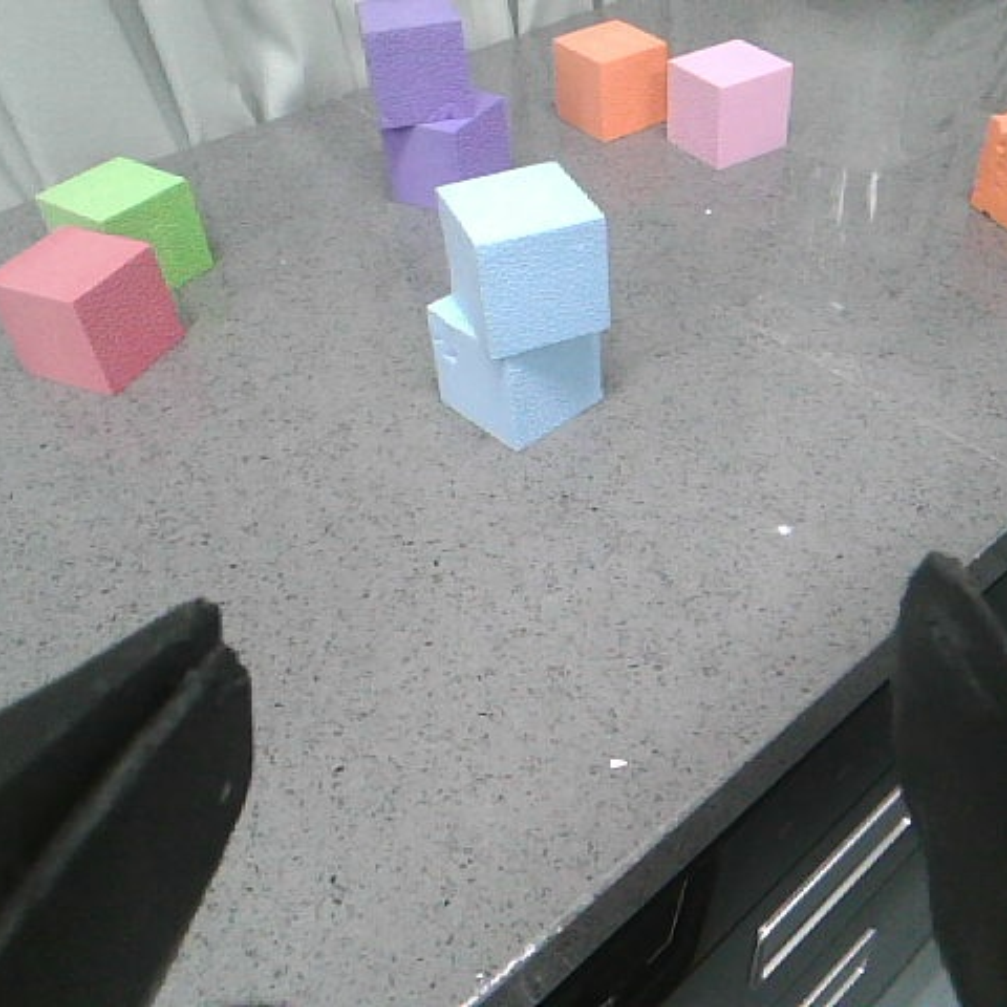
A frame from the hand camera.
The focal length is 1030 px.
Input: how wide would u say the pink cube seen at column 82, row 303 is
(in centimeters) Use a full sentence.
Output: From the image, the width of the pink cube seen at column 82, row 303 is estimated at 8.4 centimeters.
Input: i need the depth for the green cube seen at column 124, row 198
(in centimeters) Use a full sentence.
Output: The green cube seen at column 124, row 198 appears at a camera distance of 59.2 centimeters.
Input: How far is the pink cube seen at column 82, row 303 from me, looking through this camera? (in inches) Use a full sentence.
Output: The pink cube seen at column 82, row 303 is at a depth of 20.4 inches.
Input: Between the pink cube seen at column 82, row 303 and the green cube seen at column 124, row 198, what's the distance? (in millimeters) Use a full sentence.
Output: The pink cube seen at column 82, row 303 and the green cube seen at column 124, row 198 are 103 millimeters apart.
